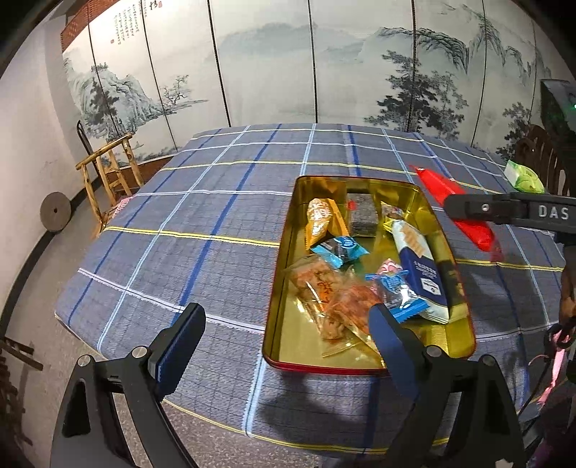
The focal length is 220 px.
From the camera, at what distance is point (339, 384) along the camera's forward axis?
159 millimetres

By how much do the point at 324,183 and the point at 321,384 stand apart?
0.787ft

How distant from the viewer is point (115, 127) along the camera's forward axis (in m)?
1.155

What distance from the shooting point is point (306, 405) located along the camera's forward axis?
0.149 metres

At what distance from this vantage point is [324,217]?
0.814 ft

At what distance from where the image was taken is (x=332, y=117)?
100.2 centimetres

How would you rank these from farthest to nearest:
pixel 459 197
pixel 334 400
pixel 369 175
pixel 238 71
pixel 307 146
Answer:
1. pixel 238 71
2. pixel 307 146
3. pixel 369 175
4. pixel 334 400
5. pixel 459 197

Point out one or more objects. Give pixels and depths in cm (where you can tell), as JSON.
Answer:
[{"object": "blue-grey checked tablecloth", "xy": [202, 223], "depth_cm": 31.5}, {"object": "green packet", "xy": [524, 176]}, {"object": "wooden chair", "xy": [108, 176]}, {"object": "gold tin tray", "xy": [288, 299], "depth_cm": 22.1}]

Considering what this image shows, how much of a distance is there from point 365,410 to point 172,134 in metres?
1.642

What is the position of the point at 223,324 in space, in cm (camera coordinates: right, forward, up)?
(-6.3, 20.6, -7.9)

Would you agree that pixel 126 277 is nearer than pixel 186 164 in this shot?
Yes

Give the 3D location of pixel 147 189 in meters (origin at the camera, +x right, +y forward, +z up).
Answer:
(-0.317, 0.422, 0.127)

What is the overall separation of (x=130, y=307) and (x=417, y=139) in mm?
747

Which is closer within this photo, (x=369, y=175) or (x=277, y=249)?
(x=277, y=249)

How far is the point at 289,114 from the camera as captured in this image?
1.033 m

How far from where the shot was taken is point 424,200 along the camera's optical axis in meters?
0.243

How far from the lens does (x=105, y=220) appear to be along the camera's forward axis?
0.946 m

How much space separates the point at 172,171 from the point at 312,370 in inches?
20.26
